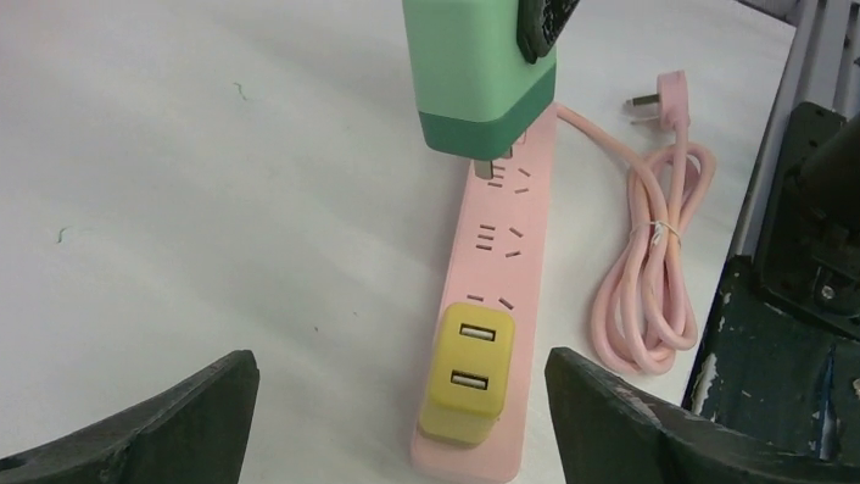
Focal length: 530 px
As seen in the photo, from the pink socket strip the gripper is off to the left.
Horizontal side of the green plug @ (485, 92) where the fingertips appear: left
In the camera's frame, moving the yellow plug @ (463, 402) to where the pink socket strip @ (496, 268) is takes 24 millimetres to the right, 47 millimetres up and 81 millimetres forward.
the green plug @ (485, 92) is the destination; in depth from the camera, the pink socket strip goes closer
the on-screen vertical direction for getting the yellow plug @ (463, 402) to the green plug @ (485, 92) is up
